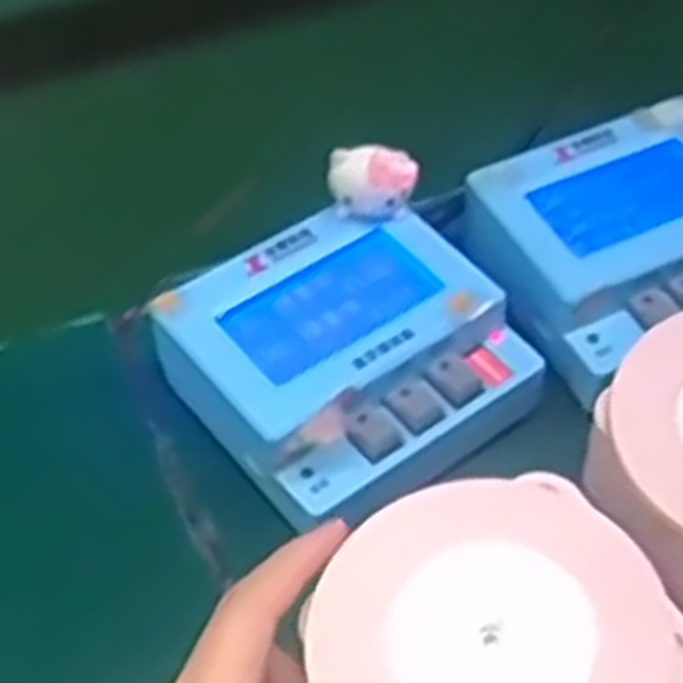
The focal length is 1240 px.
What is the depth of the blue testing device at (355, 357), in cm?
43.5
